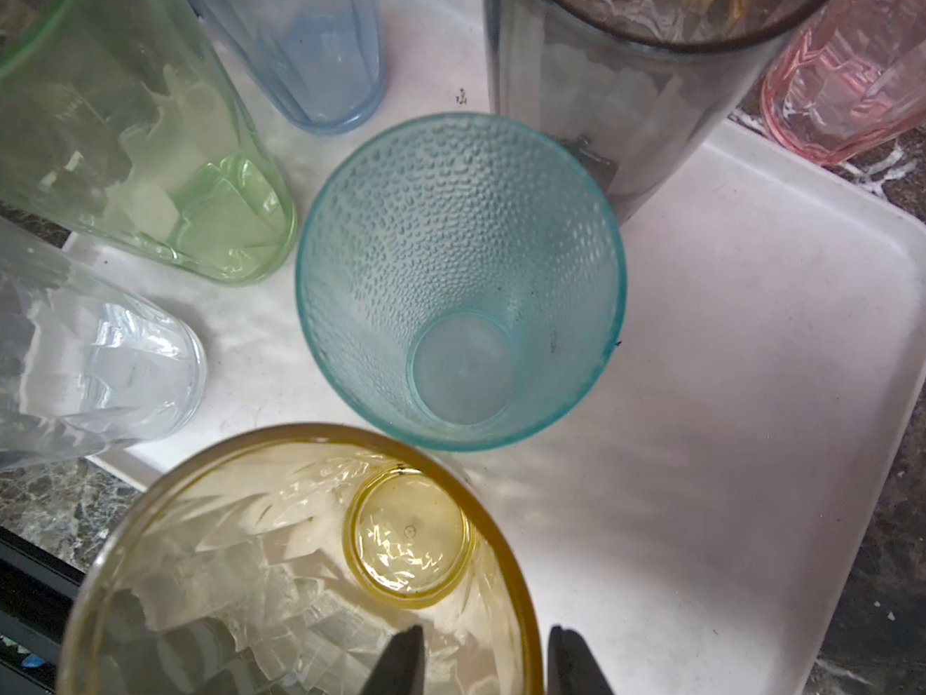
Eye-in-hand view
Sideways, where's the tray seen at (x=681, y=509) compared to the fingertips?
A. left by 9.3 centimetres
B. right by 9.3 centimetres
B.
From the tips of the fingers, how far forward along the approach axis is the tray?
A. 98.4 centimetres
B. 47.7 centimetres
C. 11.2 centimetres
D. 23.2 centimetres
C.
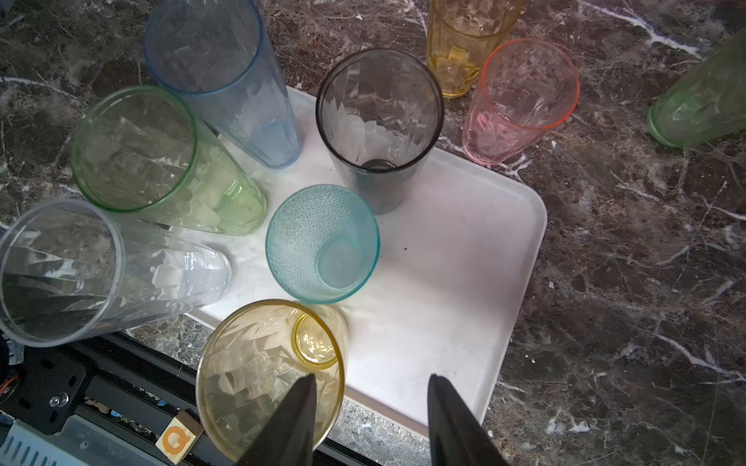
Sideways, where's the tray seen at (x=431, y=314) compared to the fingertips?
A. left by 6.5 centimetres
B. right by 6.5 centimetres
B.
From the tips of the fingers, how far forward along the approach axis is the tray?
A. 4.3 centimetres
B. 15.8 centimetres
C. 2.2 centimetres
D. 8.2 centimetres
B.
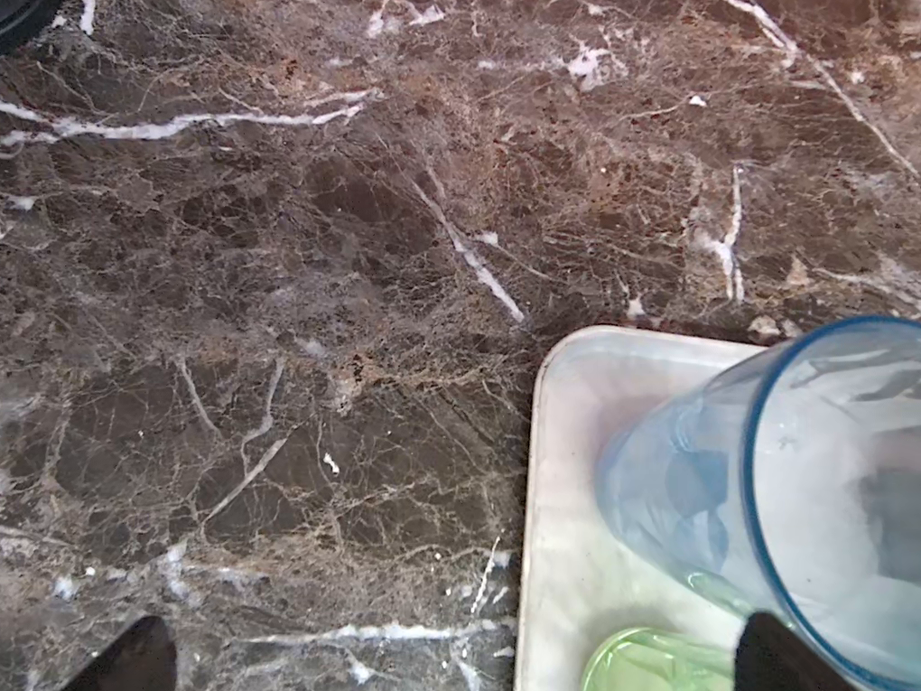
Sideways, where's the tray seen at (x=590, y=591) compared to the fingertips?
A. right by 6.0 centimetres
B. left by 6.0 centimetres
A.
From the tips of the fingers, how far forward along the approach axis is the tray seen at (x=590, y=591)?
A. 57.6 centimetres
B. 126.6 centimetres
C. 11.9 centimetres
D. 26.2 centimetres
C.
